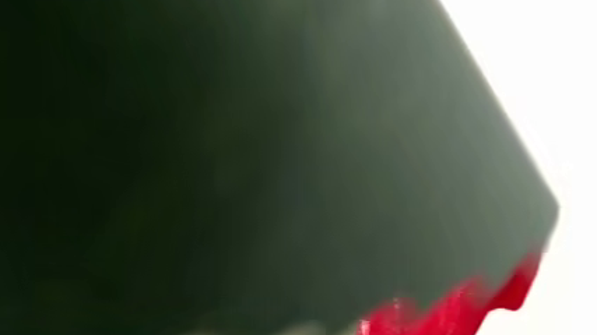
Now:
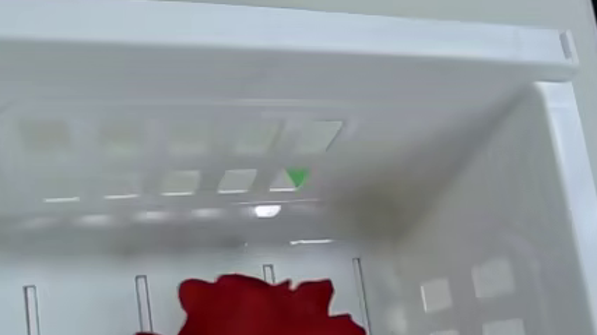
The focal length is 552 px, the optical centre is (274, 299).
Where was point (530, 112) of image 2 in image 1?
out of view
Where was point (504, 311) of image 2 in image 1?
out of view
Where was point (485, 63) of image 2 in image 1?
out of view
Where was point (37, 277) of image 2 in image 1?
out of view
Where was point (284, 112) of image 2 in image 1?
out of view
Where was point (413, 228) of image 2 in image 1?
out of view
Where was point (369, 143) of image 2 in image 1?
out of view
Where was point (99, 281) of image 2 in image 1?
out of view
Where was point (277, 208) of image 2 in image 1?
out of view
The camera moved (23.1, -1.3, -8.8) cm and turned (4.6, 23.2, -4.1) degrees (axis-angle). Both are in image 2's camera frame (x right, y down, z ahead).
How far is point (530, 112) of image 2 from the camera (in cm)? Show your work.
Same point in image 1: out of view, so can't triangulate
Depth by eye ≈ 19.7 cm
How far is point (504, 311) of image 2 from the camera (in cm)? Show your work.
Same point in image 1: out of view, so can't triangulate
Depth by eye ≈ 21.9 cm
